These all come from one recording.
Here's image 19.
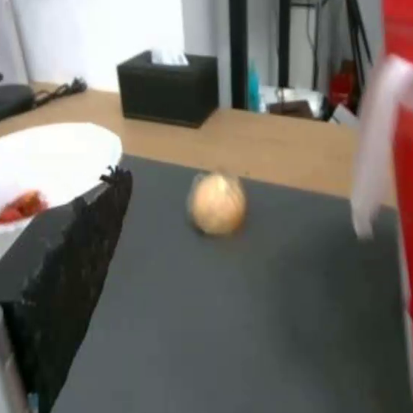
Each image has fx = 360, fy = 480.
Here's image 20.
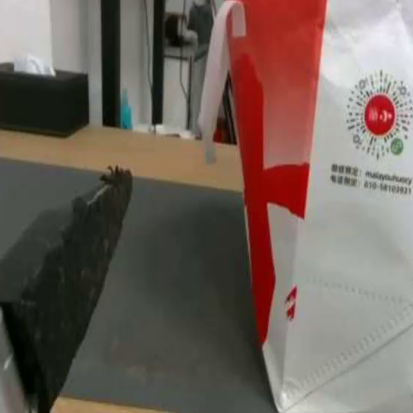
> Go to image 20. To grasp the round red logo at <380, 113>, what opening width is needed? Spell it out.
Two centimetres
